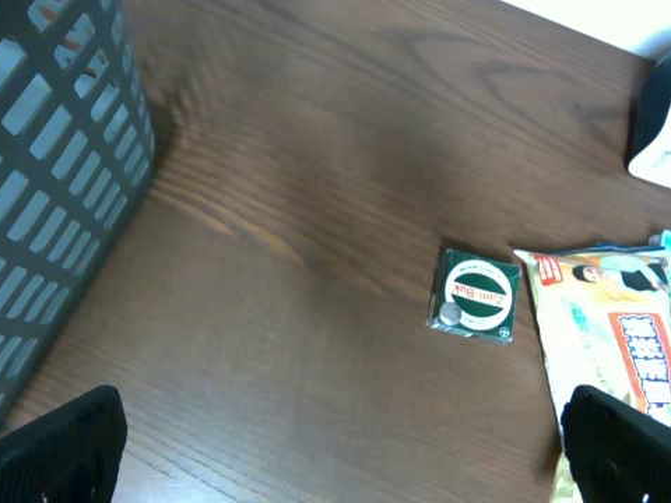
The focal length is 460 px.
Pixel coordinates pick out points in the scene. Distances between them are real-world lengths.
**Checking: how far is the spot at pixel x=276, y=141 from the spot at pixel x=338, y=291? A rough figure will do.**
15 centimetres.

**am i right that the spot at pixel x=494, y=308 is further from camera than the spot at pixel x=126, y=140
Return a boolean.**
True

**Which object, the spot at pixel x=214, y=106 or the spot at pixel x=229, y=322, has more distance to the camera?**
The spot at pixel x=214, y=106.

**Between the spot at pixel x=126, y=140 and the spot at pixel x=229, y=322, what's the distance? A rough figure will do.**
15 centimetres.

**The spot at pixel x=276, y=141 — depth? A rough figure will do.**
41 centimetres.

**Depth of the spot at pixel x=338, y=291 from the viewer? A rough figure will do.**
37 centimetres.

